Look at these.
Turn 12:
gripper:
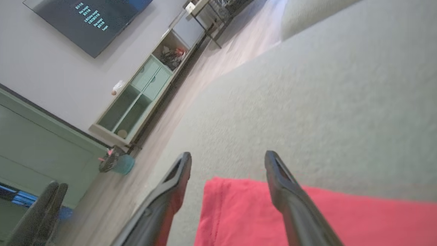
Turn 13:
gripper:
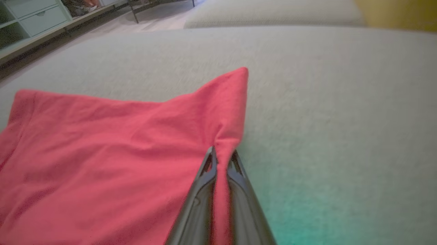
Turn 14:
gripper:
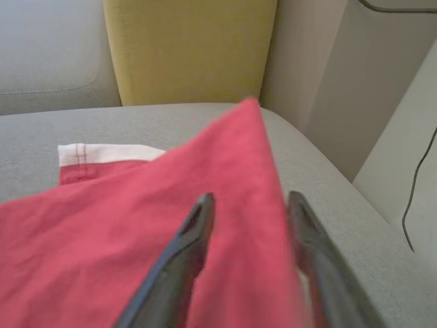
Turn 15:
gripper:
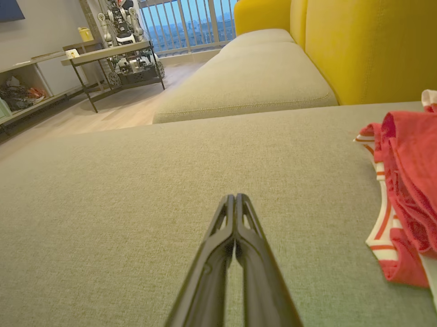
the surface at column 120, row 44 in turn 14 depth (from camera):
1.6 ft
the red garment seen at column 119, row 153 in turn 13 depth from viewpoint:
0.4 ft
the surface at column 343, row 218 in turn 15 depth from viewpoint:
0.6 ft
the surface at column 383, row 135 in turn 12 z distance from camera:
0.4 ft
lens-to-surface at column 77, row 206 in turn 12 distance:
8.7 ft
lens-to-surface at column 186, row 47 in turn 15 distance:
13.1 ft
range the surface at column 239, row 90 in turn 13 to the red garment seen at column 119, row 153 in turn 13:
0.3 ft
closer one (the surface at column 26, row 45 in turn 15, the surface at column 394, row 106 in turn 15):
The surface at column 394, row 106 in turn 15
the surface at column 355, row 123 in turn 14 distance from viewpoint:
1.7 ft
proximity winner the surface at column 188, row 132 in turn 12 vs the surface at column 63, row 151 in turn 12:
The surface at column 188, row 132 in turn 12
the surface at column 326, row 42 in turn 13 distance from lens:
0.8 ft
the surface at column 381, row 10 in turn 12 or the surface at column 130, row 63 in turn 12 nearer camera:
The surface at column 381, row 10 in turn 12
